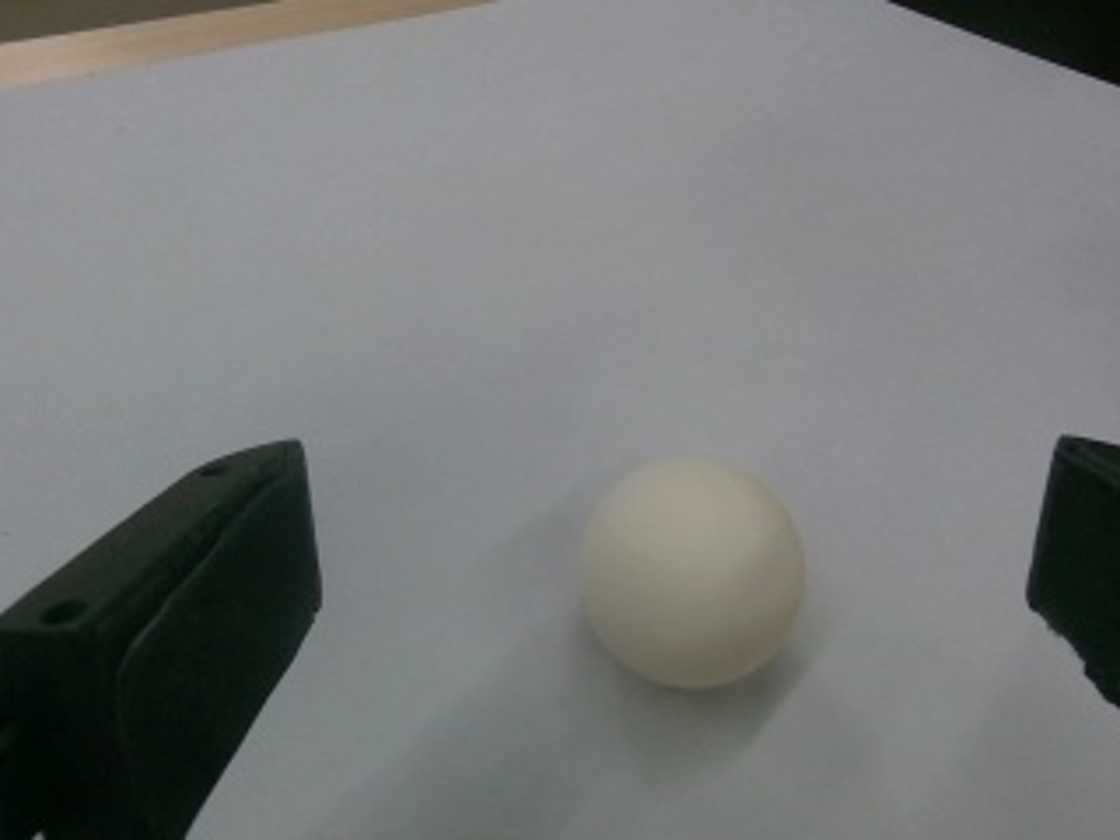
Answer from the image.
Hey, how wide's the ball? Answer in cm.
3.8 centimetres
